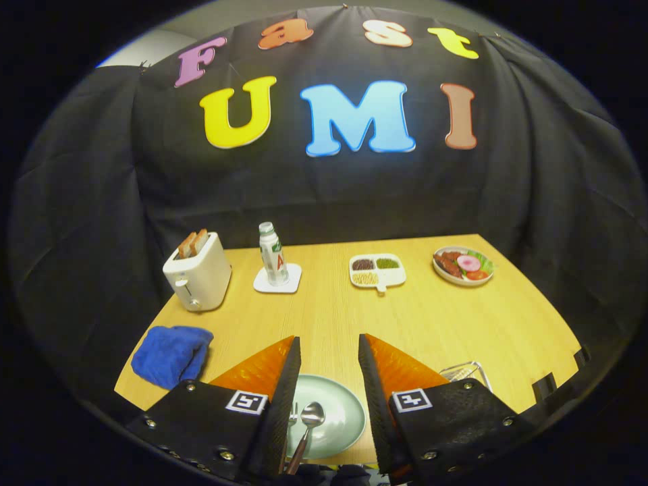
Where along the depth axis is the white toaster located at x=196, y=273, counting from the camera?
0.447m.

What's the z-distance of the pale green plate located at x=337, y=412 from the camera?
0.247m.

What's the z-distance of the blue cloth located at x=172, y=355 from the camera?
0.296m.

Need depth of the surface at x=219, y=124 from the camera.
0.624m.

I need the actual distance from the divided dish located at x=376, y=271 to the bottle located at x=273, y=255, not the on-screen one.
0.298m.

